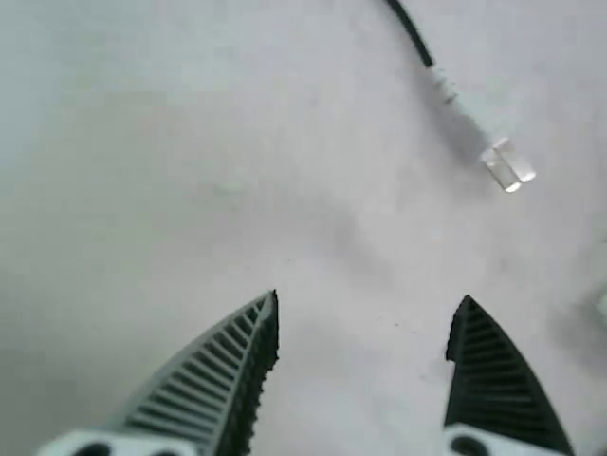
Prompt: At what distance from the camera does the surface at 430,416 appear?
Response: Approximately 6.9 inches.

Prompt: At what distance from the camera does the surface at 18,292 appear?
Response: Approximately 7.6 inches.

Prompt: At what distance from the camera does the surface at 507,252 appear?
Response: Approximately 6.6 inches.

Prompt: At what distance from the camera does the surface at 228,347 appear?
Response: Approximately 4.0 inches.

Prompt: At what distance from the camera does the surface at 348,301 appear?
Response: Approximately 6.9 inches.

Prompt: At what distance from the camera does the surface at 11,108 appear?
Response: Approximately 7.5 inches.

